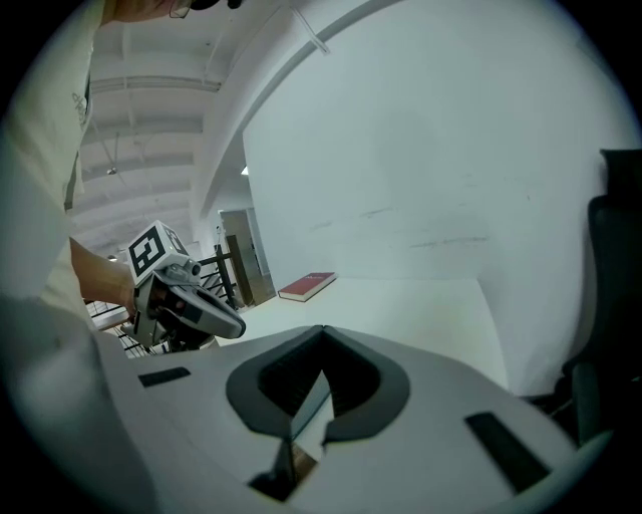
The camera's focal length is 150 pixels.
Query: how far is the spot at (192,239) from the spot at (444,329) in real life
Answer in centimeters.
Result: 637 cm or so.
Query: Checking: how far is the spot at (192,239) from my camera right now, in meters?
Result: About 4.34 m from the camera.
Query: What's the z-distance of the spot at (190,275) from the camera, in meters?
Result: Roughly 0.18 m from the viewpoint.
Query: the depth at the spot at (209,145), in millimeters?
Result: I'd say 1641 mm.
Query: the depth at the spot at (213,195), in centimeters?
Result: Its depth is about 229 cm.
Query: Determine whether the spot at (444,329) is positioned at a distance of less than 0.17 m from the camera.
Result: no
